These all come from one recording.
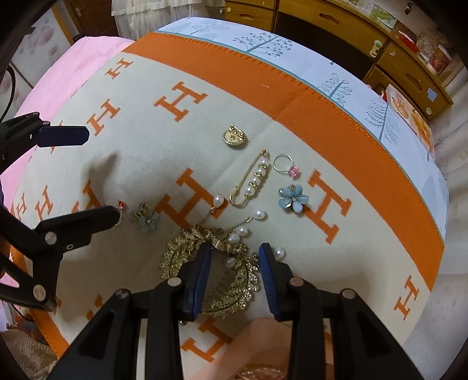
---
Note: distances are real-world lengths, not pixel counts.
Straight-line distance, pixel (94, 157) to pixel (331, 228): 10 inches.
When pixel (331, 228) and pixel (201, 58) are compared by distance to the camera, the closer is pixel (331, 228).
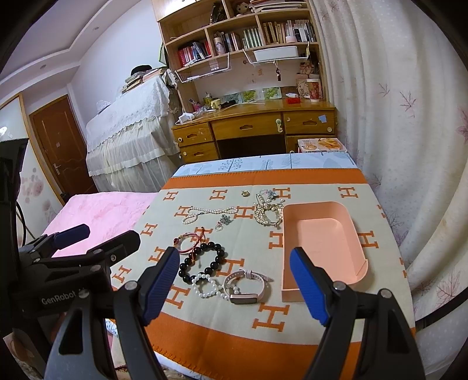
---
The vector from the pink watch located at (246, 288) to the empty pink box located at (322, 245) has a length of 6 inches.
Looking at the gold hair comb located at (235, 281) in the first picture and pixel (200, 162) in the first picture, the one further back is pixel (200, 162) in the first picture.
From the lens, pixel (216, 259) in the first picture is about 5 inches away.
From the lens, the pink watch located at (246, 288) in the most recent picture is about 11 inches away.
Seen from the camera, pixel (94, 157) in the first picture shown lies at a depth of 6 inches.
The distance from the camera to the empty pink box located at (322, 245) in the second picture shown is 12 inches.
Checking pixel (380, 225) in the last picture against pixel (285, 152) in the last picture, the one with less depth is pixel (380, 225) in the last picture.
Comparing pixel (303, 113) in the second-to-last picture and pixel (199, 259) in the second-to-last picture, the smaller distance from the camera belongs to pixel (199, 259) in the second-to-last picture.
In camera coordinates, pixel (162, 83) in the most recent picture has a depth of 46 inches.
